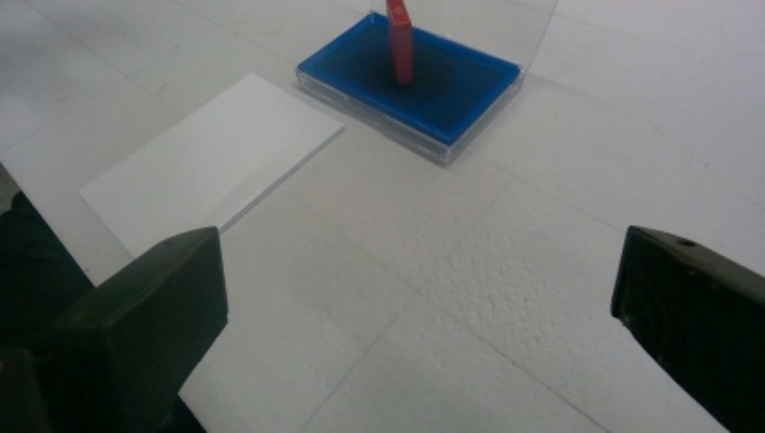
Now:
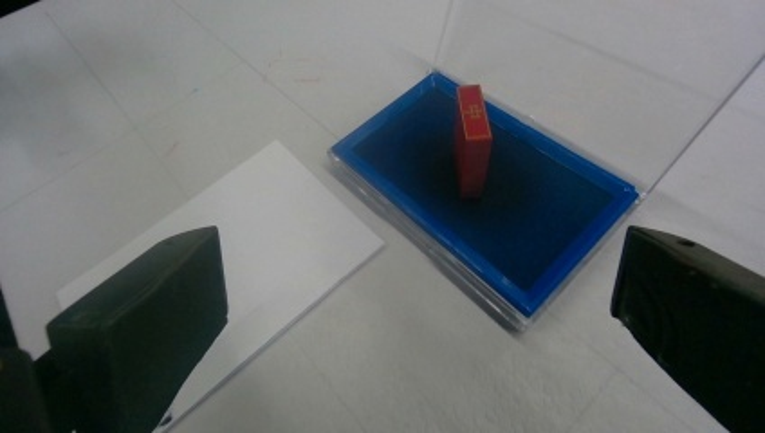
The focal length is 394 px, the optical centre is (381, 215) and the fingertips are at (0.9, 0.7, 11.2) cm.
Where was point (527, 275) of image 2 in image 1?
[447, 123]
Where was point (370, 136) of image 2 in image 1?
[327, 56]
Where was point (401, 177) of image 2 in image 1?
[352, 79]
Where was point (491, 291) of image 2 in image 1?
[422, 137]
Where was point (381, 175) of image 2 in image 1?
[337, 79]
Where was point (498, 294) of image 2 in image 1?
[427, 136]
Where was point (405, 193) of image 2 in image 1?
[356, 87]
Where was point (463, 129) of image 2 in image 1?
[391, 21]
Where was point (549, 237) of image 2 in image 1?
[461, 100]
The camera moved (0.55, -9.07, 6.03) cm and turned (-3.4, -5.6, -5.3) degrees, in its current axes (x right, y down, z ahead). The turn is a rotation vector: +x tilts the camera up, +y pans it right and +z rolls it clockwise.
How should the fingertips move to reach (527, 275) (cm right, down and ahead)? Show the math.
Same point in image 1: (447, 123)
Lens distortion: small
Corrected for the turn = (447, 123) rotated by (3.4, 5.6, 5.3) degrees = (498, 104)
Shift in y = 104 − 275 = -171 px
Pixels from centre = 104 − 215 = -111 px
Depth = (focal length × move down − pixels from centre × move ahead) / shift = (394 × (-9.07) − (-111) × 6.03) / (-171) = (-3573.58 − (-669.33)) / (-171) = -2904.25 / (-171) = 17.0 cm
Right of the camera = (x − centre x) × depth / focal length = (527 − 381) × 17.0 / 394 = 6.3 cm
Down from the camera = (y − centre y) × depth / focal length = (275 − 215) × 17.0 / 394 = 2.6 cm
From the fingertips = (right, down, depth) − fingertips = (6.3, 2.6, 17.0) − (0.9, 0.7, 11.2) = (5.4, 1.9, 5.8) cm
Would the fingertips close on that exact spot? no
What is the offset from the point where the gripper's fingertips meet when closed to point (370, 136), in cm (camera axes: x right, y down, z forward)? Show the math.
Same point in image 1: (327, 56)
Lens distortion: small
Corrected for the turn = (327, 56) rotated by (3.4, 5.6, 5.3) degrees = (381, 27)
Shift in y = 27 − 136 = -109 px
Pixels from centre = 27 − 215 = -188 px
Depth = (focal length × move down − pixels from centre × move ahead) / shift = (394 × (-9.07) − (-188) × 6.03) / (-109) = (-3573.58 − (-1133.64)) / (-109) = -2439.94 / (-109) = 22.4 cm
Right of the camera = (x − centre x) × depth / focal length = (370 − 381) × 22.4 / 394 = -0.6 cm
Down from the camera = (y − centre y) × depth / focal length = (136 − 215) × 22.4 / 394 = -4.5 cm
From the fingertips = (right, down, depth) − fingertips = (-0.6, -4.5, 22.4) − (0.9, 0.7, 11.2) = (-1.5, -5.2, 11.2) cm
Would the fingertips close on that exact spot? no
